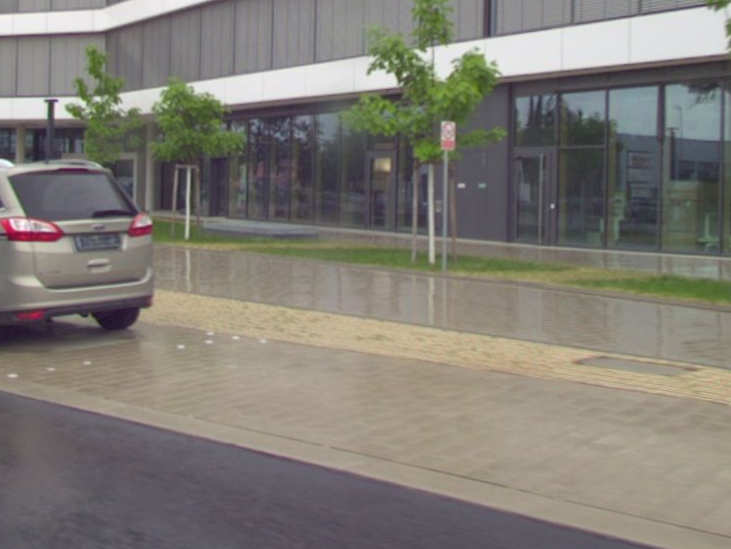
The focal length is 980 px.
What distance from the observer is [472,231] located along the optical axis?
29708 mm

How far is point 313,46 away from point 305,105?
294 cm

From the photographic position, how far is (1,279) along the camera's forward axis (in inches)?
322

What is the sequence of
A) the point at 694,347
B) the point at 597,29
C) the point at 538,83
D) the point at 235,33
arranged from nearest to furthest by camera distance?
the point at 694,347 < the point at 597,29 < the point at 538,83 < the point at 235,33

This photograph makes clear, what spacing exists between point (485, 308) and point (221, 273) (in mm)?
5730

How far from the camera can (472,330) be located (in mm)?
10071

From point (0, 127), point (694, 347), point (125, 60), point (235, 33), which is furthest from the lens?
point (0, 127)

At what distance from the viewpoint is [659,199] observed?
958 inches

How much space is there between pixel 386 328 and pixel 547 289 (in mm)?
4862

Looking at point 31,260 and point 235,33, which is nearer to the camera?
point 31,260

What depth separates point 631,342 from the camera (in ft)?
30.5

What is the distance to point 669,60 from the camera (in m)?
23.1

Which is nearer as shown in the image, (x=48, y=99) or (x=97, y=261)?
(x=97, y=261)

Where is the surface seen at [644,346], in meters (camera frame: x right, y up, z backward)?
(2.49, -0.61, -9.22)

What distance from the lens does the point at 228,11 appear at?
38.1 m

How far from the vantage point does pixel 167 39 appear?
4216 cm

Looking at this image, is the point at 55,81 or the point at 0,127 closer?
the point at 55,81

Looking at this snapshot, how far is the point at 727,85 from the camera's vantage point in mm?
22892

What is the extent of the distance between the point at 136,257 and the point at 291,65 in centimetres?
2683

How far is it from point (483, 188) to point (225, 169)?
16049 mm

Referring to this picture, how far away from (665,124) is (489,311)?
14.5m

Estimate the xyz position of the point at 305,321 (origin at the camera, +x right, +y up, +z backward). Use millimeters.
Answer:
(-653, -476, -10514)

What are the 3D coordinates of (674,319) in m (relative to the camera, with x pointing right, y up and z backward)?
(3.34, -0.45, -11.17)
